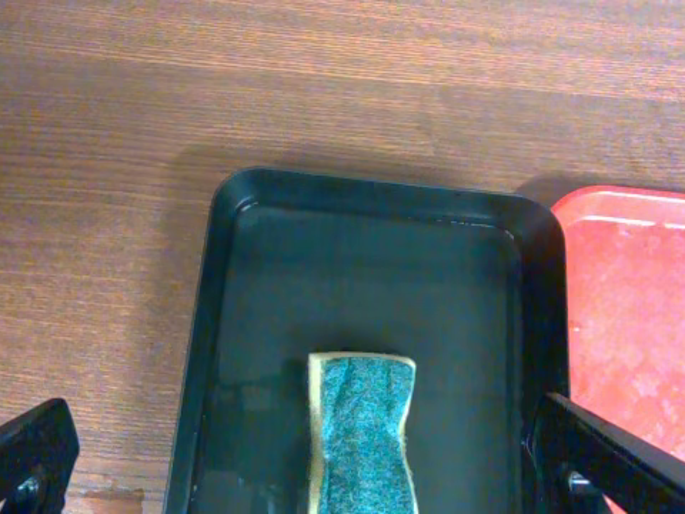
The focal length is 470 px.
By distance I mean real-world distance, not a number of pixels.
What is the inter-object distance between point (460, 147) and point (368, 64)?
0.282 ft

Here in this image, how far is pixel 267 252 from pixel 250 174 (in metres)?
0.049

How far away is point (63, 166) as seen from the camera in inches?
11.15

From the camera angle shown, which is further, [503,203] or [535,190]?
[535,190]

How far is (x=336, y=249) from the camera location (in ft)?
0.923

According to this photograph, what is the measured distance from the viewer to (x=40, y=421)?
0.079m

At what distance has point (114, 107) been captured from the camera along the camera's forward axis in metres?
0.297

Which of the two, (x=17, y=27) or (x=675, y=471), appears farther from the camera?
(x=17, y=27)

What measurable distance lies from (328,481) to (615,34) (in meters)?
0.363

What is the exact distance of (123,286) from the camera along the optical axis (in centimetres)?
26.7

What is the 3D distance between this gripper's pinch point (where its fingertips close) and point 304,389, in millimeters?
169

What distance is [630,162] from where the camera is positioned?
32.3 centimetres

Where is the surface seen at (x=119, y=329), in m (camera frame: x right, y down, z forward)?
(-0.131, 0.042, 0.261)

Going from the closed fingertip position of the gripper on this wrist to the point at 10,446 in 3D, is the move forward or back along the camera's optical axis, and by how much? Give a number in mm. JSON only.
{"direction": "back", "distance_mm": 24}

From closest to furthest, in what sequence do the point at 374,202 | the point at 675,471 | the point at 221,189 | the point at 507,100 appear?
the point at 675,471 < the point at 221,189 < the point at 374,202 < the point at 507,100

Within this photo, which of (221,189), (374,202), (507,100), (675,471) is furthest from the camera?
(507,100)

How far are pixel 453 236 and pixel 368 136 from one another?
0.086 metres

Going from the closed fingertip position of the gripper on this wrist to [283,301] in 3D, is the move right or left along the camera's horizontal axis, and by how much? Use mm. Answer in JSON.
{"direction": "left", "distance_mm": 27}

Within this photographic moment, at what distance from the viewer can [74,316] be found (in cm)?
26.0

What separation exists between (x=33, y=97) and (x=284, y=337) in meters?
0.234

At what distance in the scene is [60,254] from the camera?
268mm

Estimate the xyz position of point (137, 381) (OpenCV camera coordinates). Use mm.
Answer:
(-117, 71, 254)

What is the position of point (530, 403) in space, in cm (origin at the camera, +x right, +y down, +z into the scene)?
(10.2, 8.0, 26.1)

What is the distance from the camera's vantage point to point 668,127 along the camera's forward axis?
333 millimetres

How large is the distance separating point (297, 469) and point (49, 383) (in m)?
0.148

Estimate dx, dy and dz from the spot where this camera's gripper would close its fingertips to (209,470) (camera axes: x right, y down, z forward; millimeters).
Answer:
(-63, 80, 147)
